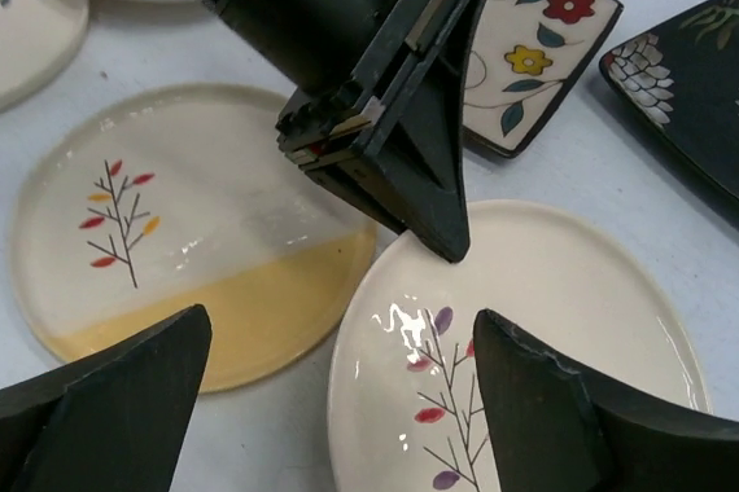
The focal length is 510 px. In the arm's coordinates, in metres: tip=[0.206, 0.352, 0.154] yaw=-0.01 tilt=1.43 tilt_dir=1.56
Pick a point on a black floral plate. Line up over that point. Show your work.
Black floral plate: at (699, 73)
Going straight down, the gripper lands at: (338, 384)
Gap right in the image ≈ 0.276 m
Gap up in the image ≈ 0.273 m
Image right, in the arm's axes = (cos(yaw), sin(yaw)) = (cos(-0.01), sin(-0.01)) = (1.000, -0.010)
Image up, in the arm's axes = (-sin(yaw), cos(yaw)) = (0.010, 1.000)
Move = gap right * image right + gap up * image up = 0.276 * (1.000, -0.010) + 0.273 * (0.010, 1.000) = (0.279, 0.270) m
New position = tip + move = (0.206, 0.352) + (0.279, 0.270) = (0.485, 0.622) m
Length of the move = sqrt(0.279^2 + 0.270^2) = 0.388 m
Lined up before the move (within 0.02 m)? 0.388 >= 0.02, so no
